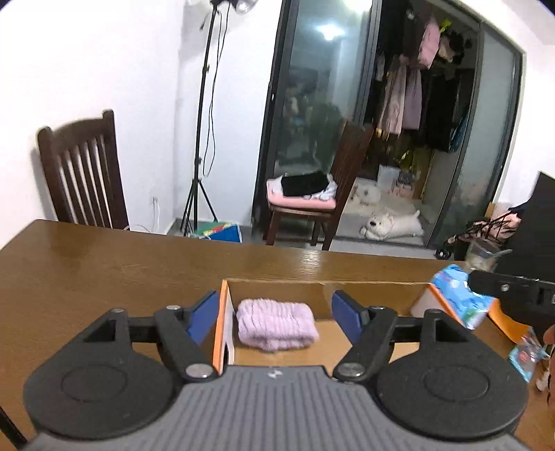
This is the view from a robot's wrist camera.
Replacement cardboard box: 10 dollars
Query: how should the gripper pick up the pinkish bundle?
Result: pinch it gently from above
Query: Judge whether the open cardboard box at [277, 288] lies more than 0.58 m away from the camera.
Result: nope
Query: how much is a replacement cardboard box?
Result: 10 dollars
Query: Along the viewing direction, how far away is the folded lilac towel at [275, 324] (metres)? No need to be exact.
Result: The range from the camera to the folded lilac towel at [275, 324] is 0.31 m.
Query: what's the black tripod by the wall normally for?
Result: holding up a light or camera
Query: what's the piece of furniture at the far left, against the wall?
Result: a dark wooden chair
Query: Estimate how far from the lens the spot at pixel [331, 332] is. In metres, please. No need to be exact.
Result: The depth of the spot at pixel [331, 332] is 0.35 m.
